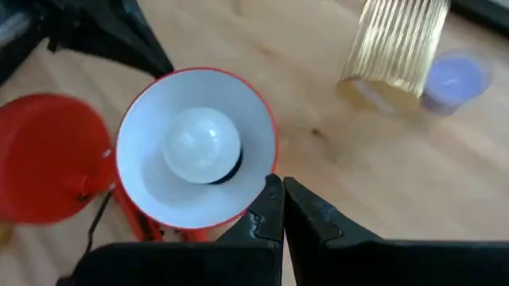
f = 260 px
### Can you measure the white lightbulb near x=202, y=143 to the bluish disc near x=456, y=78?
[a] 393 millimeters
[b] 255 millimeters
b

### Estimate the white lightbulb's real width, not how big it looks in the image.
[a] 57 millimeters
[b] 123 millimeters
a

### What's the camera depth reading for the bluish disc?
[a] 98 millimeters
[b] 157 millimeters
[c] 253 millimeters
c

